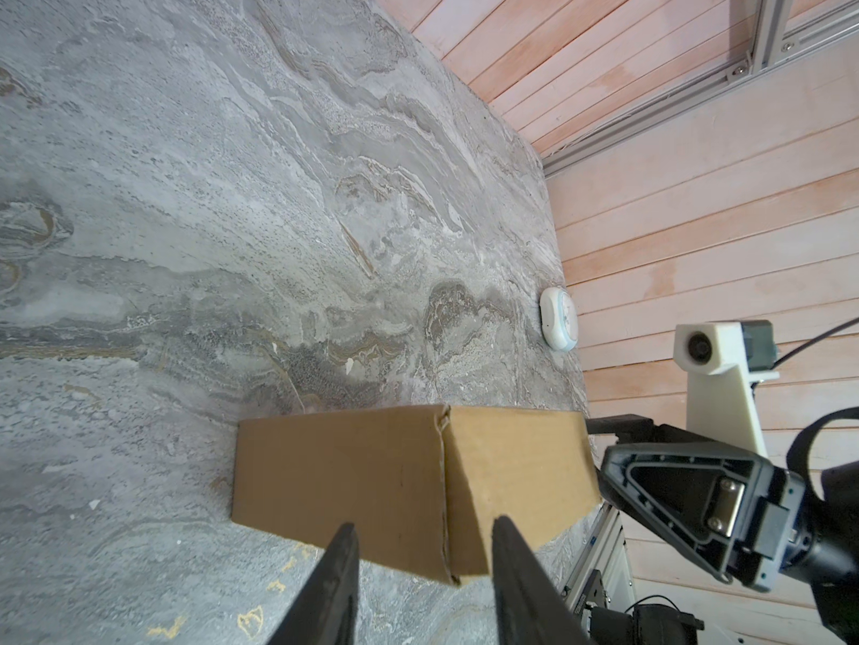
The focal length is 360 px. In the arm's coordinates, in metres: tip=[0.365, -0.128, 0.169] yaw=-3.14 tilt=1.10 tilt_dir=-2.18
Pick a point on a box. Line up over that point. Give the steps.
Box: at (420, 473)
Going straight down, the gripper lands at: (196, 510)
Error right in the image ≈ 0.017 m
Error up in the image ≈ 0.016 m
Image right, in the arm's axes = (cos(yaw), sin(yaw)) = (cos(-3.14), sin(-3.14)) = (-1.000, -0.002)
Image up, in the arm's axes = (-sin(yaw), cos(yaw)) = (0.002, -1.000)
Move = error right × image right + error up × image up = 0.017 × (-1.000, -0.002) + 0.016 × (0.002, -1.000) = (-0.017, -0.016) m
Goal = tip + move = (0.365, -0.128) + (-0.017, -0.016) = (0.348, -0.144) m
Length of the move = √((-0.017)² + (-0.016)²) = 0.023 m
Lined up already (within 0.02 m)? 0.023 ≥ 0.02, so no
